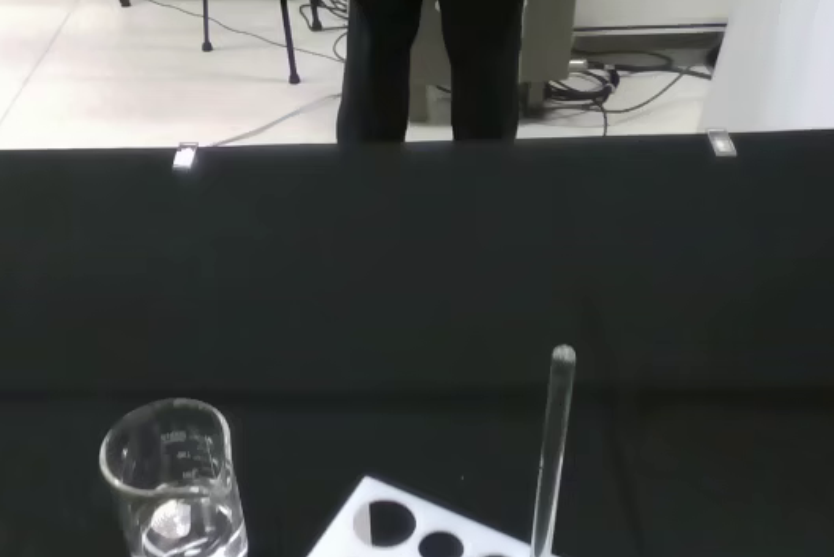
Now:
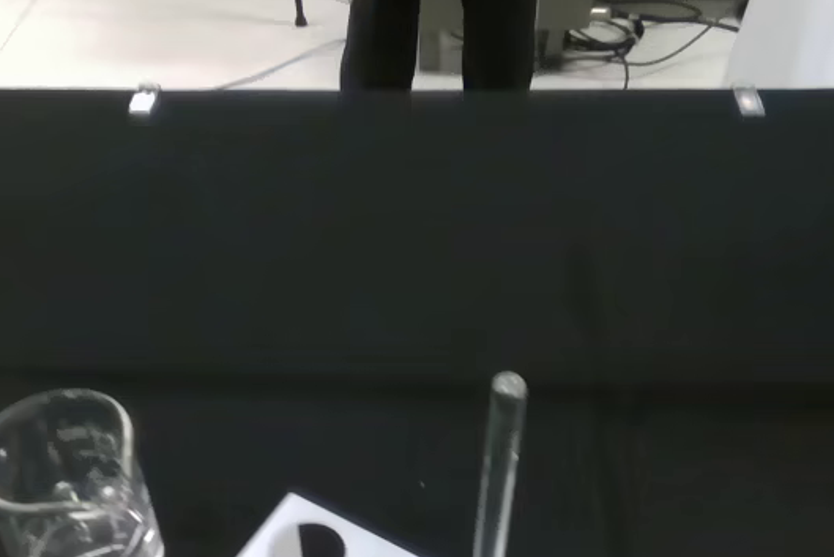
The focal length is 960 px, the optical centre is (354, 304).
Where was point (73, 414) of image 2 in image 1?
[180, 419]
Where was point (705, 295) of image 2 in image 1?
[695, 313]
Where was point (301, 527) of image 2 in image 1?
[372, 505]
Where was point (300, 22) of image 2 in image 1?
[294, 80]
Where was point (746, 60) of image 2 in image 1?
[720, 106]
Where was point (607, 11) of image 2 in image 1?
[584, 63]
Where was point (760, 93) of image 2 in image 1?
[732, 136]
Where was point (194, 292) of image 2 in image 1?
[249, 324]
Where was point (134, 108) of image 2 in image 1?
[177, 164]
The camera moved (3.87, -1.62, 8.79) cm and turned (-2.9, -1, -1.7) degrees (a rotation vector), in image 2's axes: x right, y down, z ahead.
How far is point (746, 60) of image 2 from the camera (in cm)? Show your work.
Match in image 1: (720, 106)
Lens distortion: small
With the camera's turn undone = (720, 106) rotated by (2.9, 1, 1.7) degrees = (750, 65)
Parallax in y = 65 - 60 = 5 px, too small to triangulate
Estimated depth: about 161.1 cm
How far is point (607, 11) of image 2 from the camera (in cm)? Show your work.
Match in image 1: (584, 63)
Lens distortion: small
With the camera's turn undone = (584, 63) rotated by (2.9, 1, 1.7) degrees = (613, 17)
Parallax in x = 613 - 607 = 6 px, too small to triangulate
Estimated depth: about 250.3 cm
